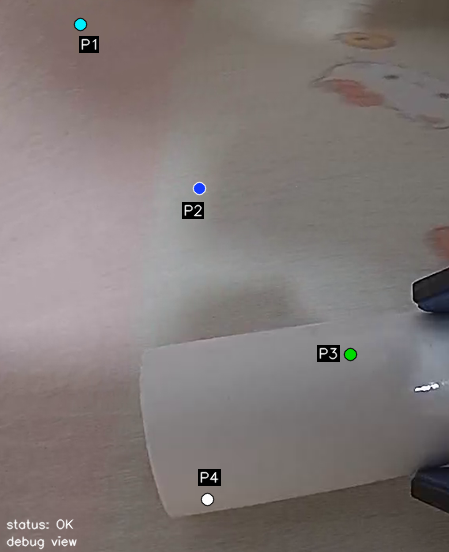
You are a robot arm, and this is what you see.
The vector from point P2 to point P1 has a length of nineteen centimetres.
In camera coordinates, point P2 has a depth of twenty-four centimetres.
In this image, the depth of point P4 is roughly ten centimetres.
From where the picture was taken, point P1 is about thirty-two centimetres away.
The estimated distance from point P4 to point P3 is five centimetres.
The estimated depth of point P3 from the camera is eleven centimetres.
